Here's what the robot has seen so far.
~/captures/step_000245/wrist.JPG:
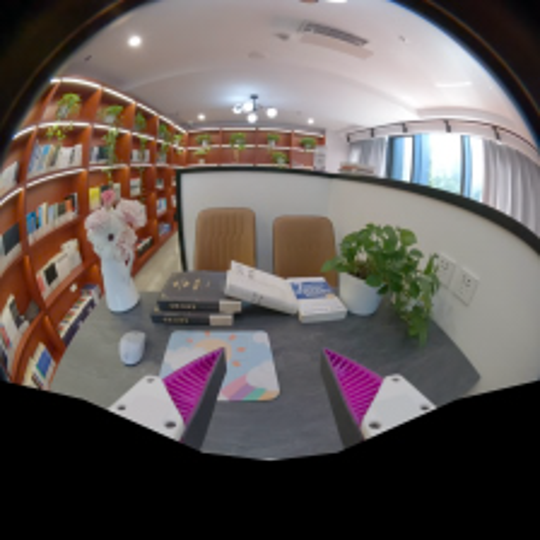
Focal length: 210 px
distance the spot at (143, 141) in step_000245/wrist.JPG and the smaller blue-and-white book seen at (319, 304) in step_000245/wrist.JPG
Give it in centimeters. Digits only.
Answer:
304.0
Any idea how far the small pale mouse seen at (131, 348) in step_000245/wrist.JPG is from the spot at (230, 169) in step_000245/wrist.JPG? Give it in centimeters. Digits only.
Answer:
130.1
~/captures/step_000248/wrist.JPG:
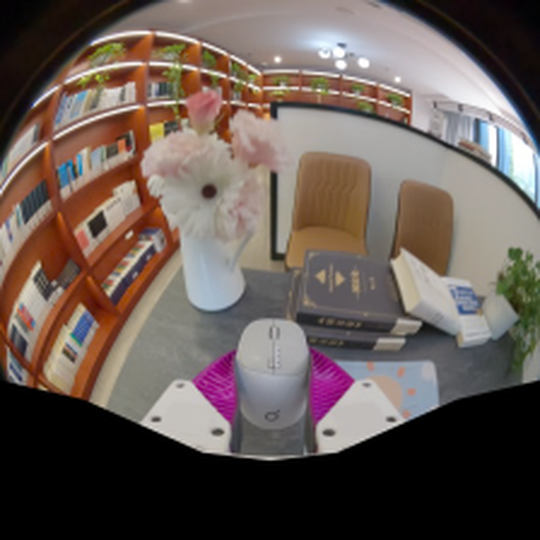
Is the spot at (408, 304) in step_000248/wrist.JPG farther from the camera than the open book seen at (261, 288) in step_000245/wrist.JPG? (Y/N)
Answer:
N.
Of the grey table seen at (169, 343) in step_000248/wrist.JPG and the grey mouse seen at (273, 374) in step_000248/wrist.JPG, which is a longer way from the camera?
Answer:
grey table
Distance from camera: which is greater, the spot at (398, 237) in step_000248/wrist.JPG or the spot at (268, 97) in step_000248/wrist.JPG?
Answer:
spot at (268, 97) in step_000248/wrist.JPG
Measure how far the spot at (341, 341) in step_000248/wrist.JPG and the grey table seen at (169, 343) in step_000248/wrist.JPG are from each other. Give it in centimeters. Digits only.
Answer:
31.1
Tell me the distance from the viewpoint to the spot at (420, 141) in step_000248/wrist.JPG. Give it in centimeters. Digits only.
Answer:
81.7
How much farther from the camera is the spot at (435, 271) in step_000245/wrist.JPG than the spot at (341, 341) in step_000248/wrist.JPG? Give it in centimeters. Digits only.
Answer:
14.7
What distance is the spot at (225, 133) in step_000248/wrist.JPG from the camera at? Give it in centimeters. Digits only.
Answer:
239.0
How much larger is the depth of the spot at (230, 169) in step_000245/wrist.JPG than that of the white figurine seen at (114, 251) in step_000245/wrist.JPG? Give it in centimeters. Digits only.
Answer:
91.3
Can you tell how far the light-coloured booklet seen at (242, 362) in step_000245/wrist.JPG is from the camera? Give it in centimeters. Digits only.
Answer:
43.3
